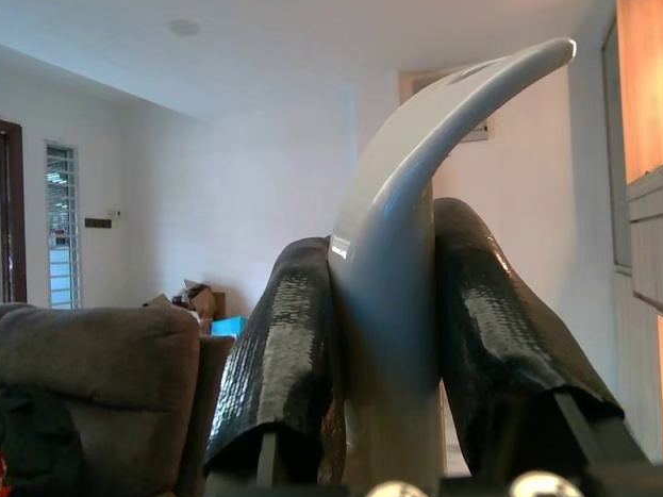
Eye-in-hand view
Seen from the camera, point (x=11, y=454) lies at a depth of 94.6cm.
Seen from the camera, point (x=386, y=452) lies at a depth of 8.2cm.
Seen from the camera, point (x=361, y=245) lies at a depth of 7.0cm.
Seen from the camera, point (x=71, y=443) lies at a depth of 97.7cm.
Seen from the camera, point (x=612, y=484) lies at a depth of 6.3cm.
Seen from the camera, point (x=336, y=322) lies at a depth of 7.3cm.
